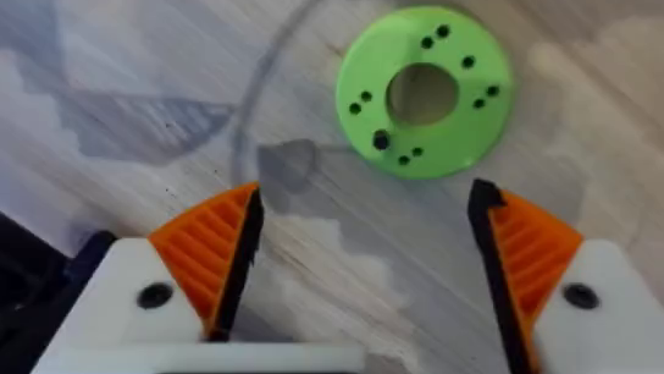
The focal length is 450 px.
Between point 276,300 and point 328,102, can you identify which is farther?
point 276,300

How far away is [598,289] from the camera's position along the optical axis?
14.3 cm

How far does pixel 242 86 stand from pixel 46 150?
0.456ft

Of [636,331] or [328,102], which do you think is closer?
[636,331]

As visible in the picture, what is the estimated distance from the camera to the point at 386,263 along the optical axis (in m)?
0.286

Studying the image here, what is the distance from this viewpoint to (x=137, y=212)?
0.300 meters

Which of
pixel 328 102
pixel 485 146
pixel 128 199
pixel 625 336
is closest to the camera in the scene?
pixel 625 336

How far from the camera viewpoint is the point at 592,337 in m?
0.128

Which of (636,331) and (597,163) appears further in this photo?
(597,163)

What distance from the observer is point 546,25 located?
0.698 feet

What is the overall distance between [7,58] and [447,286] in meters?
0.298

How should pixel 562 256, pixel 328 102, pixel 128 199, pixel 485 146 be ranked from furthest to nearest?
pixel 128 199, pixel 328 102, pixel 485 146, pixel 562 256

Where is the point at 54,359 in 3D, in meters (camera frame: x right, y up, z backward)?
(-0.074, -0.046, -0.125)

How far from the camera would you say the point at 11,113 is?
283 mm

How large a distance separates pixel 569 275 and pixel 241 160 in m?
0.188

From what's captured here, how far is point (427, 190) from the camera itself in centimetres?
26.0

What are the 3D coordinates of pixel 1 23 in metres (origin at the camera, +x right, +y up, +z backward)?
(-0.186, 0.092, -0.260)

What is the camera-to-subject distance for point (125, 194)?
0.968 feet

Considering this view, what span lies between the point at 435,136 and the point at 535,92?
0.058 metres

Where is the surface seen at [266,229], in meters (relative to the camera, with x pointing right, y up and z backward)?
(-0.042, -0.027, -0.290)

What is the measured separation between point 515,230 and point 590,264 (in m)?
0.029

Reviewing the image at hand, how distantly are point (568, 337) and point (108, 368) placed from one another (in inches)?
5.01

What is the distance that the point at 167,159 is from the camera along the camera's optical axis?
0.279m
